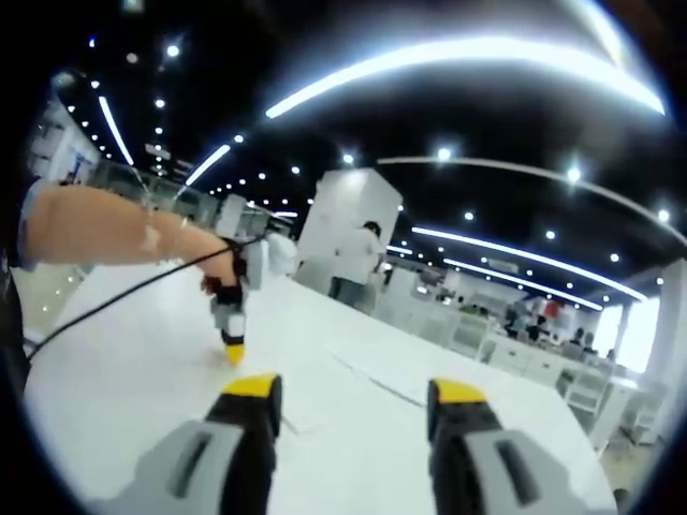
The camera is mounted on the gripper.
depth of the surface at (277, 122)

249cm

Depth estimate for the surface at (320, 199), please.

322cm

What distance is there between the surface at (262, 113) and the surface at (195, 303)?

302cm

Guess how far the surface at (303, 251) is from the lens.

317cm

